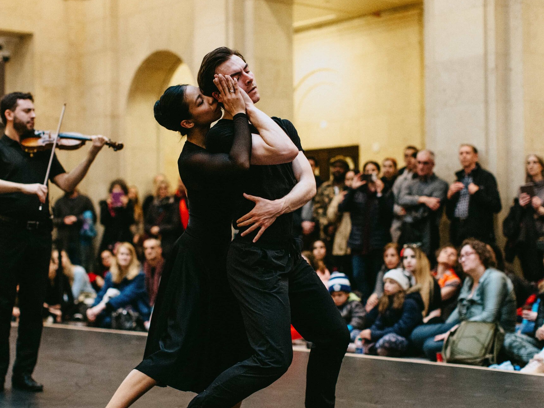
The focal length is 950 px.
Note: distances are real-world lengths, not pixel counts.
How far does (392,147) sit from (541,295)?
29.1 ft

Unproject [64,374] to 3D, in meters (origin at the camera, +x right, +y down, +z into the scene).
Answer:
(-1.56, 1.28, 7.10)

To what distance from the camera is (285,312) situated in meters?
4.21

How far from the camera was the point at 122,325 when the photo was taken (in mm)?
10724

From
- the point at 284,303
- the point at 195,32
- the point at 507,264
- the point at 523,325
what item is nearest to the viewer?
the point at 284,303

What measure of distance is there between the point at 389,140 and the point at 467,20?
5873mm

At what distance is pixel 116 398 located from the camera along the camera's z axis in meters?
4.28

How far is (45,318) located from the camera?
12.1m

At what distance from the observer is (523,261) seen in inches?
389

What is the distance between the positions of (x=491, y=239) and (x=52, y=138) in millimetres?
5237

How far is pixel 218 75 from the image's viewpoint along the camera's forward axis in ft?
13.3

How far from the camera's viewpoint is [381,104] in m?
16.6

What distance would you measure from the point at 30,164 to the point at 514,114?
5.91m

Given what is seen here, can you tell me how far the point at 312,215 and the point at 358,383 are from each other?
5.11 m

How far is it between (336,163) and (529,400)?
6.14 metres

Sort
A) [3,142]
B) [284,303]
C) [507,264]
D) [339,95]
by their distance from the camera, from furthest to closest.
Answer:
1. [339,95]
2. [507,264]
3. [3,142]
4. [284,303]

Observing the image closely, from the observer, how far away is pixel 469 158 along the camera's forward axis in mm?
10058

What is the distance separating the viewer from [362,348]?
8532 millimetres

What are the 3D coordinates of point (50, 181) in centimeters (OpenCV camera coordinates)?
(-156, -16, 667)

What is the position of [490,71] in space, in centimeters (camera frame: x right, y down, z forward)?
(239, -145, 1044)

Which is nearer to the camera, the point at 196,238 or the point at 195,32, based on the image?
the point at 196,238

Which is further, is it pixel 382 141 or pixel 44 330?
pixel 382 141
